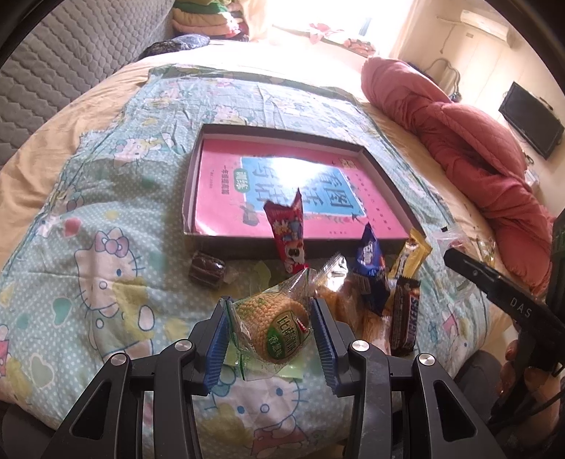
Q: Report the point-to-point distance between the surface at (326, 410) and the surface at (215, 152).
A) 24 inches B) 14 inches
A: B
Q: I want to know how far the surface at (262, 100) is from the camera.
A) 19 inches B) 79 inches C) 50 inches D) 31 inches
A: A
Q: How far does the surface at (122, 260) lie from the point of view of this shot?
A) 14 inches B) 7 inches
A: B
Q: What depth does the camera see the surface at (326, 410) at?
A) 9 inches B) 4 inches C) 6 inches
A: C
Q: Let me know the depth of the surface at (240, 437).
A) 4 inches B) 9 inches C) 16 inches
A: A
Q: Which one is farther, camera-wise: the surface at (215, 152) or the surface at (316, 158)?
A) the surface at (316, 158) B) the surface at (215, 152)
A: A
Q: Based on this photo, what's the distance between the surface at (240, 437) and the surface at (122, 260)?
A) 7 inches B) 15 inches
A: A
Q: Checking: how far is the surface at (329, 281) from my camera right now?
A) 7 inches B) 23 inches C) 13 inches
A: A
